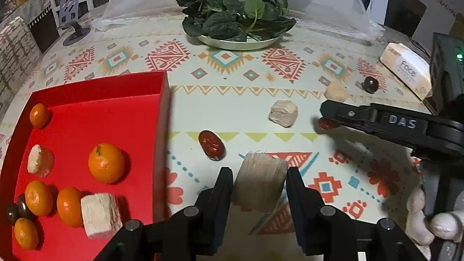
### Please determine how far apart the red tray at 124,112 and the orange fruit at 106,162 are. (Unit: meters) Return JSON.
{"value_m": 0.084}

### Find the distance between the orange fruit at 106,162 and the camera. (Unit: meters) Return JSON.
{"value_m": 0.129}

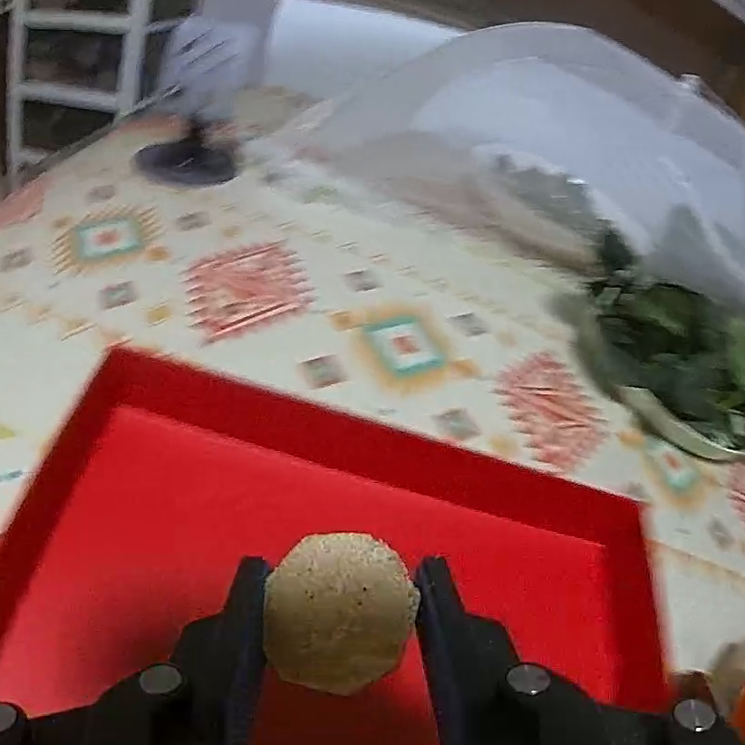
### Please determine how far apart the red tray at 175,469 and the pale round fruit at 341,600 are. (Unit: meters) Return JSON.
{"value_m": 0.122}

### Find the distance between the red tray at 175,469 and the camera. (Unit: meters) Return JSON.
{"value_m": 0.207}

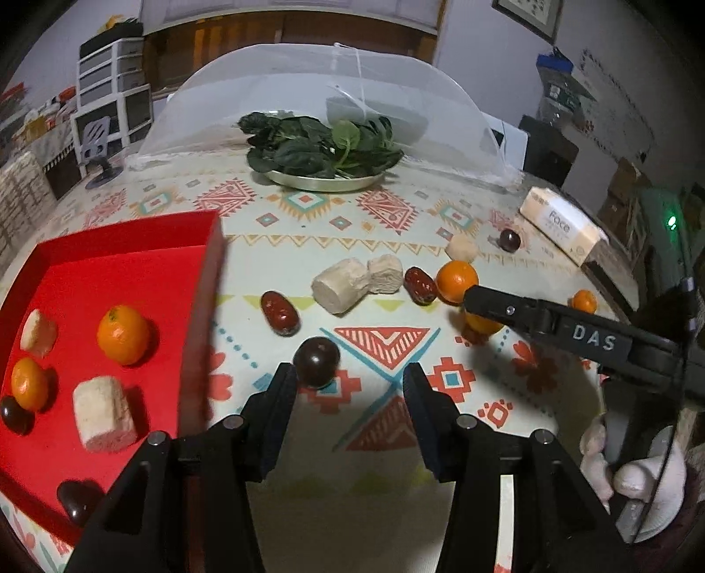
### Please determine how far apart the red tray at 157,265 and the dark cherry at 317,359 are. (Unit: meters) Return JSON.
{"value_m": 0.159}

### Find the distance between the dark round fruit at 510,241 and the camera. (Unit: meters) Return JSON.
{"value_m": 0.269}

